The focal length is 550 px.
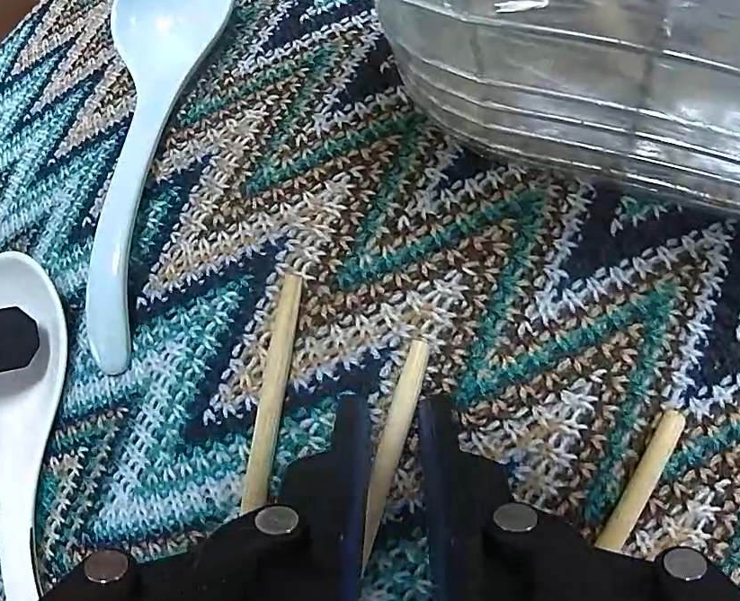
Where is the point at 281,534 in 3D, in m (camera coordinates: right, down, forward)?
(-0.013, 0.035, 0.078)

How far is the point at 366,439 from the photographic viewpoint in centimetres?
10.9

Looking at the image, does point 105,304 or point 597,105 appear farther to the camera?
point 105,304

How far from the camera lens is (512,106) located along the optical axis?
106 millimetres

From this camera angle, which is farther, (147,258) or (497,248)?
(147,258)

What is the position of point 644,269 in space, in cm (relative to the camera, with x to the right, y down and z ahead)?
(6.2, -0.6, 11.5)

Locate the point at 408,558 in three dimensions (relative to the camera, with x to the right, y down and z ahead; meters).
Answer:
(0.008, 0.057, 0.113)

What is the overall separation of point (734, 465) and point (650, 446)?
0.022 meters

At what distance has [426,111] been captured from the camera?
0.443 ft

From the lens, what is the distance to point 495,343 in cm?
12.0

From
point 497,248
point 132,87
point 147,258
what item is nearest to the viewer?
point 497,248

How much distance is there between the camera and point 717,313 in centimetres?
10.7

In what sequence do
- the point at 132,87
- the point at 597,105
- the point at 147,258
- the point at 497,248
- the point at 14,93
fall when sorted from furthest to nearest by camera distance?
the point at 14,93
the point at 132,87
the point at 147,258
the point at 497,248
the point at 597,105

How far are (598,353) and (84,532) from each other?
14.5 centimetres

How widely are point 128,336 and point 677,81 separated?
14.6 centimetres

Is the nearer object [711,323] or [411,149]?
[711,323]

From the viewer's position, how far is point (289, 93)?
153 millimetres

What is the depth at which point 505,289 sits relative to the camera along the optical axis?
0.122 metres

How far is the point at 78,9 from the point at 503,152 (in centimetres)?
20.6

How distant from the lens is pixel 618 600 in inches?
2.51

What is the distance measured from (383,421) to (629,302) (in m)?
0.061

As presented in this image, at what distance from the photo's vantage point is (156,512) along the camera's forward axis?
0.428 feet

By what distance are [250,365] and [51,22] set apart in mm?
204
